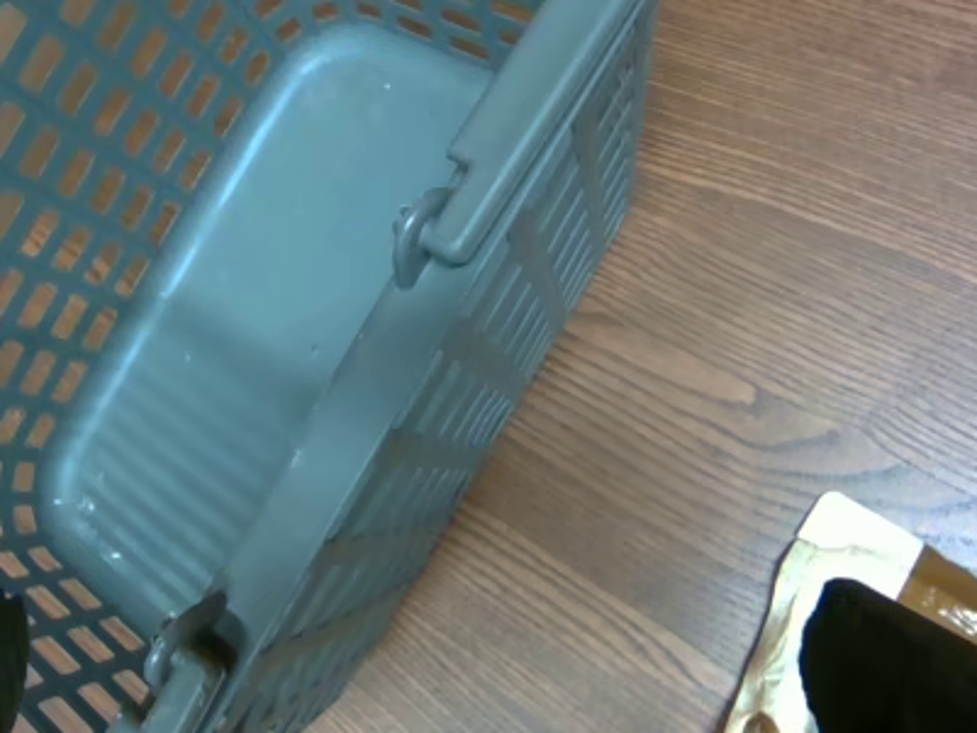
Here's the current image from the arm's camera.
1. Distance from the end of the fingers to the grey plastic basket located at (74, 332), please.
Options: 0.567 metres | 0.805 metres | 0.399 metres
0.399 metres
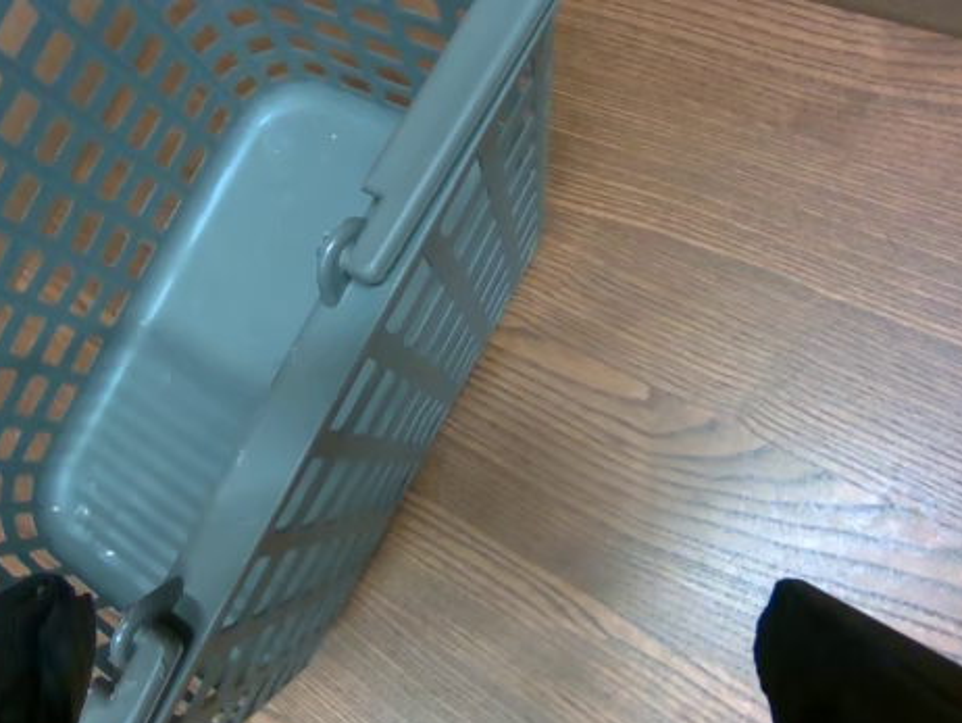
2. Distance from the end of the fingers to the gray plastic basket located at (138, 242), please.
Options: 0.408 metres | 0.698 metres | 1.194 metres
0.408 metres
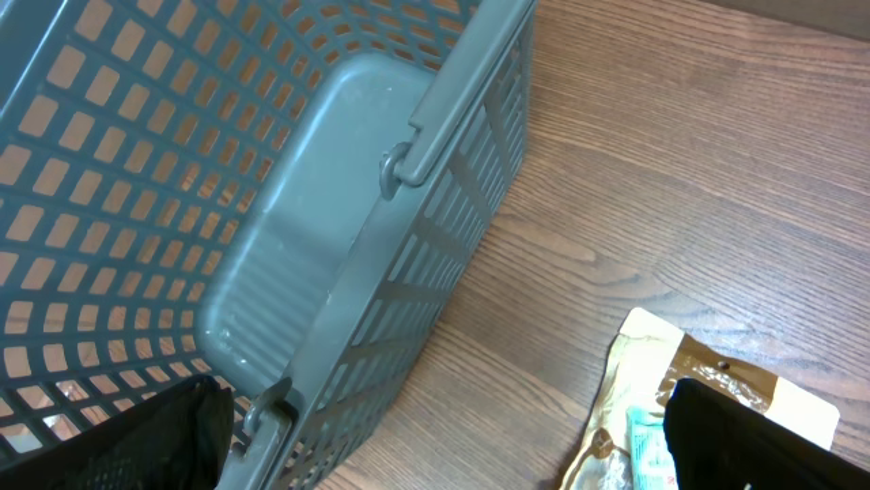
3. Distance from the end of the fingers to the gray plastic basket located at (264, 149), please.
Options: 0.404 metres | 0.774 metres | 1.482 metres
0.404 metres
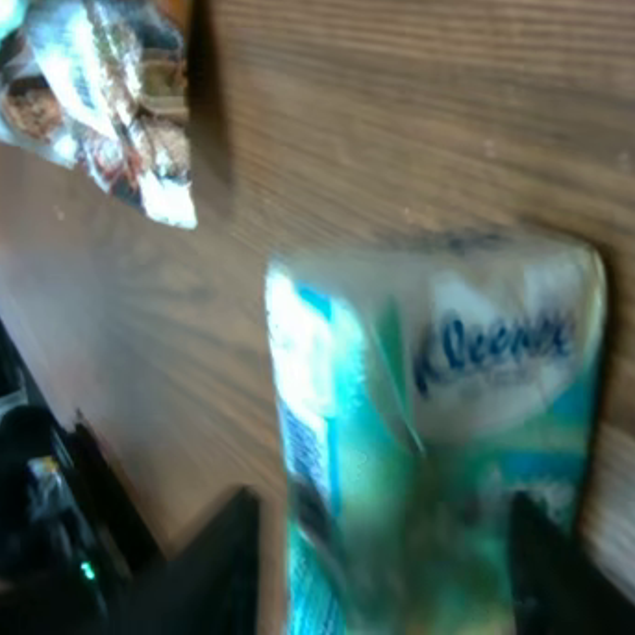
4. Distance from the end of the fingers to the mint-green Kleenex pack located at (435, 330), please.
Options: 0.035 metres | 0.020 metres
0.035 metres
